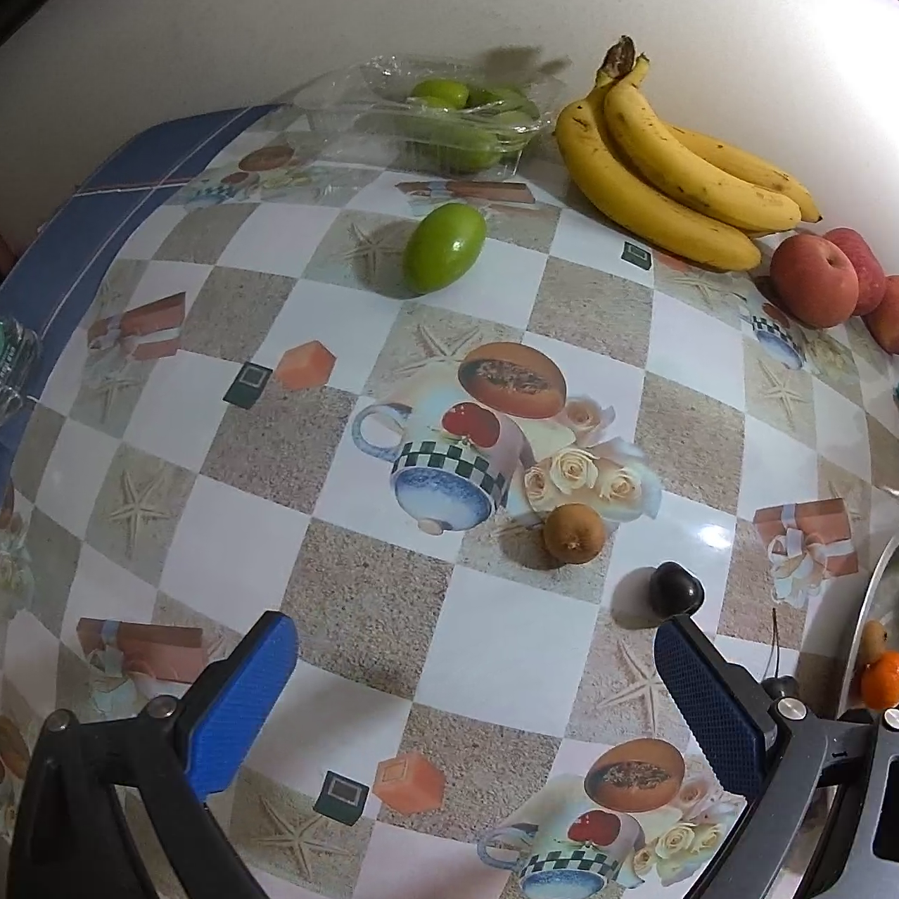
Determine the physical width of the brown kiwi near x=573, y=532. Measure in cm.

2.7 cm.

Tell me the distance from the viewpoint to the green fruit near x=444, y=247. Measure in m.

0.191 m.

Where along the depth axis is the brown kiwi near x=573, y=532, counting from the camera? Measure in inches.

6.6 in.

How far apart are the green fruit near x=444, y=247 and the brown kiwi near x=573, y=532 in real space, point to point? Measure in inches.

5.9 in.

